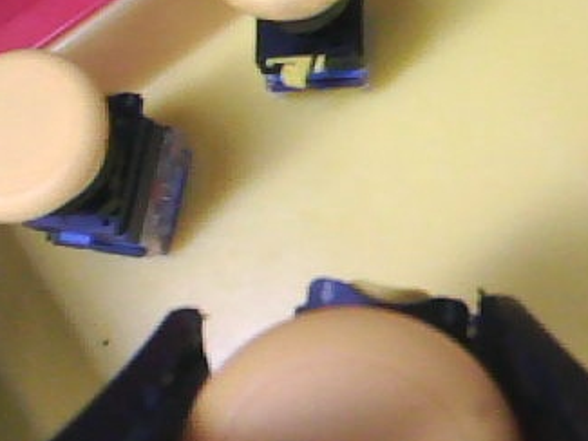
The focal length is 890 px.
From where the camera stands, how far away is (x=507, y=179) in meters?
0.251

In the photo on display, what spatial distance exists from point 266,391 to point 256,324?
0.162m

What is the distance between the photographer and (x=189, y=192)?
26.6cm

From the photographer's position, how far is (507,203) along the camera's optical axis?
0.250 m

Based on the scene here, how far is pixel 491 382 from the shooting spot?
95 mm

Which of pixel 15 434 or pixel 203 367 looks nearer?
pixel 203 367

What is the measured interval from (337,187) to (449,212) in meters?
0.033

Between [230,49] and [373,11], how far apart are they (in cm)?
4.6

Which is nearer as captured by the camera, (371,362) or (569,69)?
(371,362)

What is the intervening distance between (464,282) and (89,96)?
0.115m

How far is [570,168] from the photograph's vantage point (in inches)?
9.80

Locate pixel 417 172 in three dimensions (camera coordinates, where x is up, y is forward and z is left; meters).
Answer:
(0.014, 0.256, -0.036)

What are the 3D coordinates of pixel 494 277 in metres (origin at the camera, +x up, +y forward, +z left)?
(-0.016, 0.247, -0.055)

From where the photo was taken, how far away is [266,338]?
10.0 centimetres

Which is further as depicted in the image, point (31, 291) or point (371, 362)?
point (31, 291)

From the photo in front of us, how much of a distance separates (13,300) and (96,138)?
80mm

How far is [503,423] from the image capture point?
3.63 inches

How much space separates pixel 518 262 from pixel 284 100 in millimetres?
83

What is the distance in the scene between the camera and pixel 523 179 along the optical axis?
0.821ft

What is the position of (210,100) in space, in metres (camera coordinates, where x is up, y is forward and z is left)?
(0.037, 0.270, 0.025)

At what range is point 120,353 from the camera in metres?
0.262

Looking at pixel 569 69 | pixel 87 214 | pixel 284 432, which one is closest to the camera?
pixel 284 432

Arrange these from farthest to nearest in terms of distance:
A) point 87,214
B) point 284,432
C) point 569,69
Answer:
point 569,69, point 87,214, point 284,432
